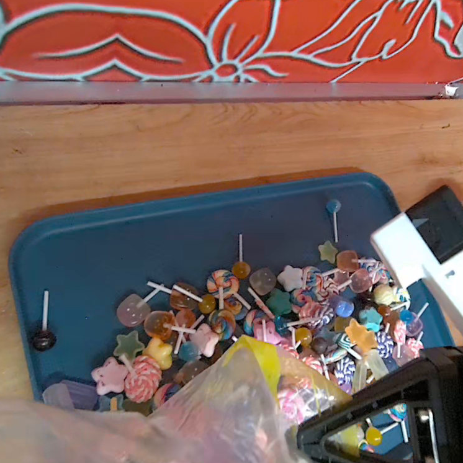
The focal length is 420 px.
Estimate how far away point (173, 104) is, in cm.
41.0
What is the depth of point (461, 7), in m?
0.51
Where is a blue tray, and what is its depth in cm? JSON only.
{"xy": [91, 255], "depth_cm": 32.7}
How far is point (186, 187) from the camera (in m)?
0.39
